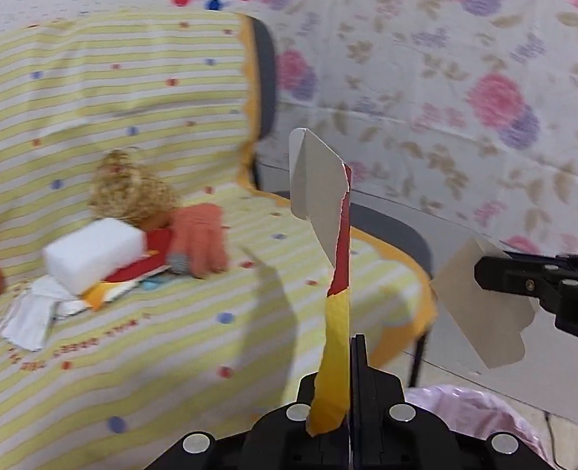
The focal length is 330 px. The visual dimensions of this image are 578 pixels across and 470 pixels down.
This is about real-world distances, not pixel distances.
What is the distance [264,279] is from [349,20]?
615mm

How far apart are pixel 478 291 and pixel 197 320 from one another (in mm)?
225

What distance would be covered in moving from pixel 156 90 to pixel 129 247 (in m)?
0.26

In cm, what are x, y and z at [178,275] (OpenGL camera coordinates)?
(-12.0, -4.1, -34.2)

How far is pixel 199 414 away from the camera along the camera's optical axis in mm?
204

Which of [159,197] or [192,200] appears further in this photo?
[192,200]

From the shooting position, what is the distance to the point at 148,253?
35.6 centimetres

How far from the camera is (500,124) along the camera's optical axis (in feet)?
1.64

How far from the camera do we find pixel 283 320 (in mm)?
286

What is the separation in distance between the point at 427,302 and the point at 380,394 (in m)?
0.30

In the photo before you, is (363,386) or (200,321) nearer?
(363,386)

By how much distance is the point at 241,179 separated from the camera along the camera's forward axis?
61.3cm

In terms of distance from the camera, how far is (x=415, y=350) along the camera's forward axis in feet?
1.58

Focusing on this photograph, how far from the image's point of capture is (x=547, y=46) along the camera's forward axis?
383 millimetres

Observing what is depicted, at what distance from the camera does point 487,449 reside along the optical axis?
0.05 meters

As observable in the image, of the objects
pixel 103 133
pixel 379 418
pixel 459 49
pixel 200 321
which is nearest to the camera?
pixel 379 418

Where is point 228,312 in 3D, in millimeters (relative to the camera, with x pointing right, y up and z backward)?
(-56, -69, -290)

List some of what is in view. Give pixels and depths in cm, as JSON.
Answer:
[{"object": "striped yellow cloth", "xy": [93, 328], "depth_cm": 25.4}]
